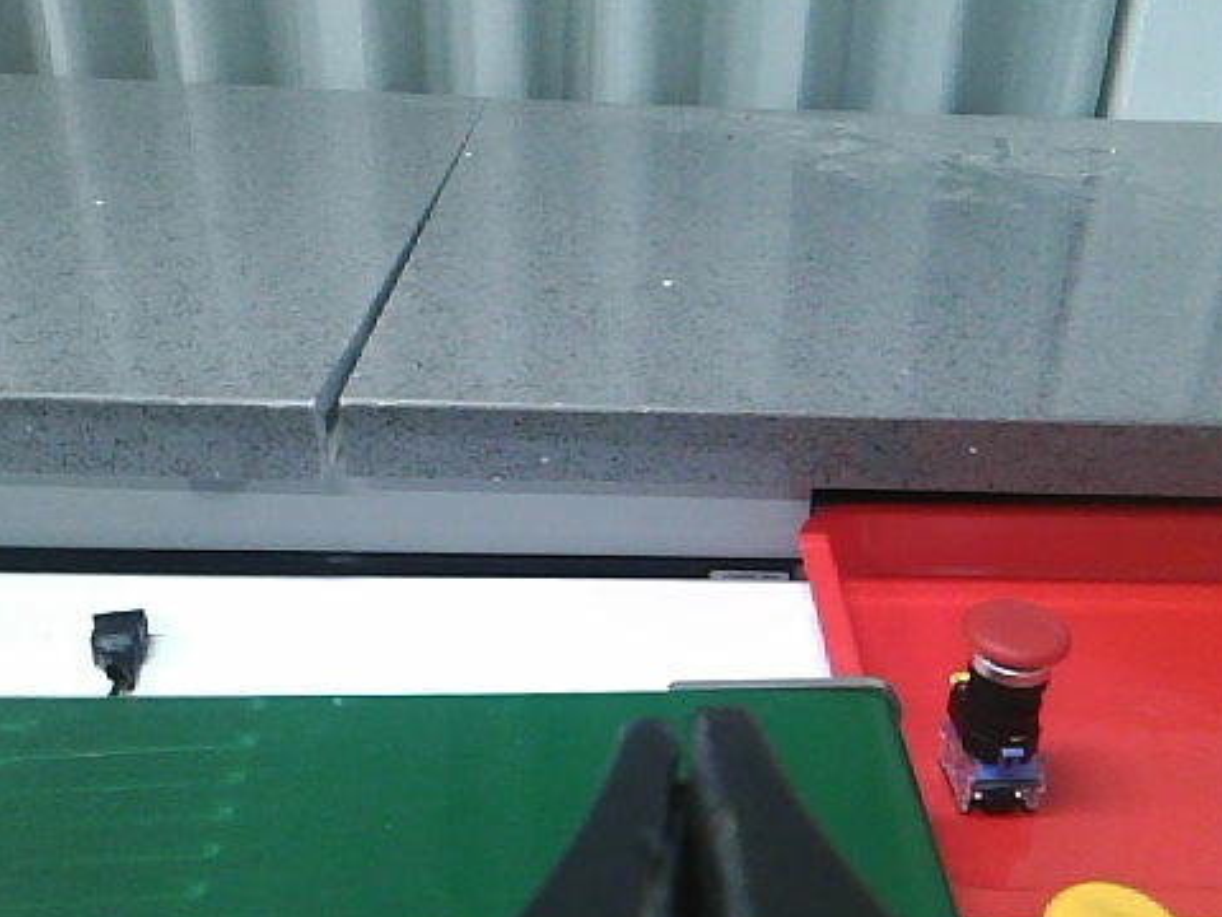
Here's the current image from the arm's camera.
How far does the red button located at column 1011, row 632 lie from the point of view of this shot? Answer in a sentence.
The red button located at column 1011, row 632 has a depth from the camera of 0.454 m.
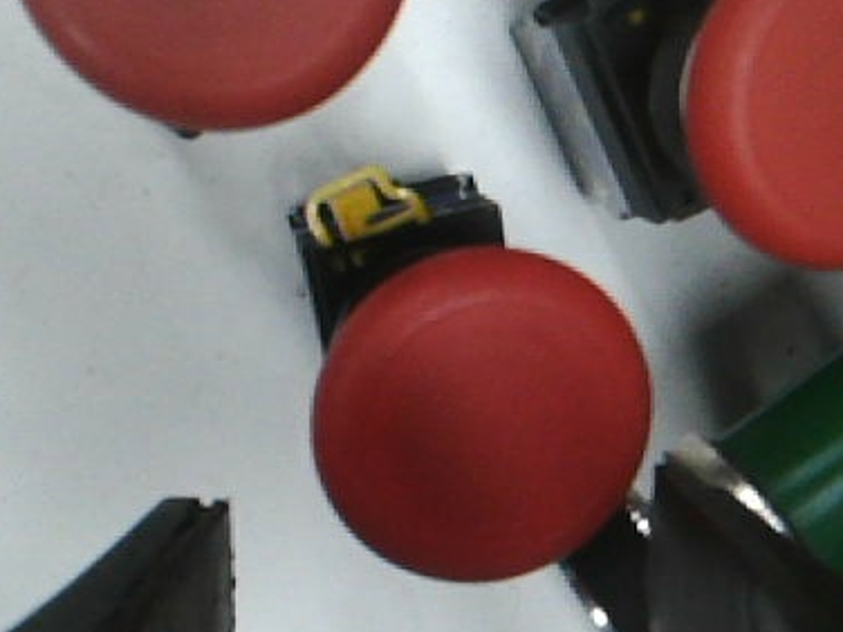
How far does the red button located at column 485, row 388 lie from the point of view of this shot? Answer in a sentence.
The red button located at column 485, row 388 has a depth from the camera of 0.118 m.
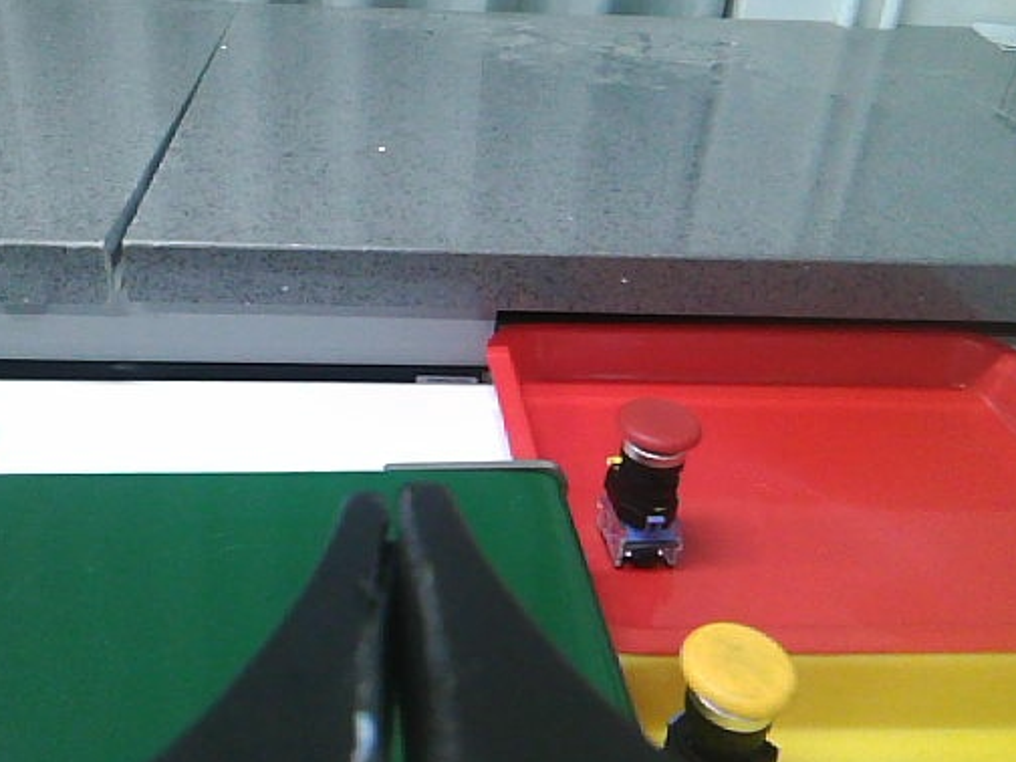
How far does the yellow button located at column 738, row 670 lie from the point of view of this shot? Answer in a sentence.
The yellow button located at column 738, row 670 has a depth from the camera of 0.333 m.
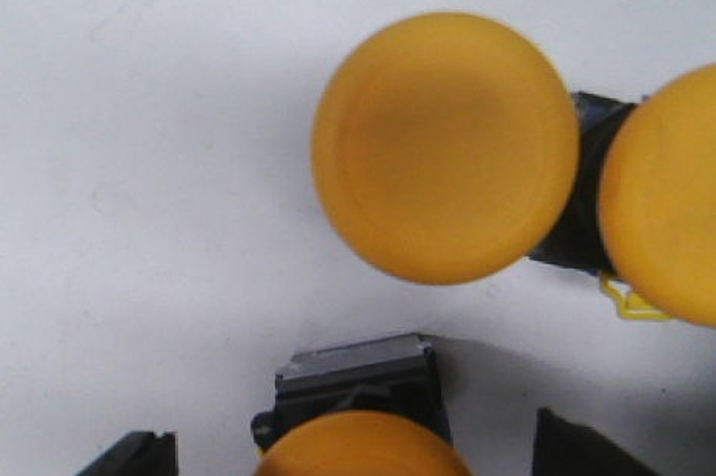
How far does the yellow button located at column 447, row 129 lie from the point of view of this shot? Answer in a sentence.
The yellow button located at column 447, row 129 has a depth from the camera of 0.105 m.
